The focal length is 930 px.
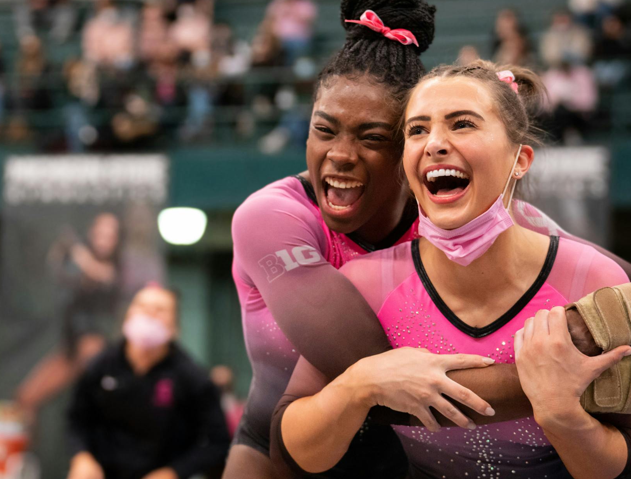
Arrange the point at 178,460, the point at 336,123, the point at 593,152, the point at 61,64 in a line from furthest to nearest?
the point at 61,64 → the point at 593,152 → the point at 178,460 → the point at 336,123

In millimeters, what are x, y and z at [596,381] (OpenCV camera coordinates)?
(651, 329, 2155)

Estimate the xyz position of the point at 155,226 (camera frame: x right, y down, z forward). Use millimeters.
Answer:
(-1779, -143, 10458)

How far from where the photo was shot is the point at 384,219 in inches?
112

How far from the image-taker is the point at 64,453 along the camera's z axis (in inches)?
405

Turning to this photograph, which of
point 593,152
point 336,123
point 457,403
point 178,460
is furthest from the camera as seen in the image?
point 593,152

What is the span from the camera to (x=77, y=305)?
10403 millimetres

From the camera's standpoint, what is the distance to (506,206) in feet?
8.20

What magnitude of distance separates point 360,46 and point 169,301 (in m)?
3.25

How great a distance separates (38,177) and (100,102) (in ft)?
7.04

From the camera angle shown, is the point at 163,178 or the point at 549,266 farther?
the point at 163,178

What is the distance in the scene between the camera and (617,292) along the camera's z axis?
213 centimetres

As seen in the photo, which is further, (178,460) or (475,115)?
(178,460)

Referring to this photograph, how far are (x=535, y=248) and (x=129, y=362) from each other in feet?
12.0

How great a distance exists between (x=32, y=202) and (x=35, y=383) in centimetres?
204

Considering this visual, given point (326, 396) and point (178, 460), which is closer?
point (326, 396)

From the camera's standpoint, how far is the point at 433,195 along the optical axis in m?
2.44

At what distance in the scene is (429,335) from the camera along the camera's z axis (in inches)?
97.9

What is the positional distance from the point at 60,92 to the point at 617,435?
41.0 ft

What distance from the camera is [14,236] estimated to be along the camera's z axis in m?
10.7

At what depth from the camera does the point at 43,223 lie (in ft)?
35.0

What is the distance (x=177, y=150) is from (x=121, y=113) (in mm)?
915

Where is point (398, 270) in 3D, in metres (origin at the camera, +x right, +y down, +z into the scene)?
(0.23, 0.09, 2.58)
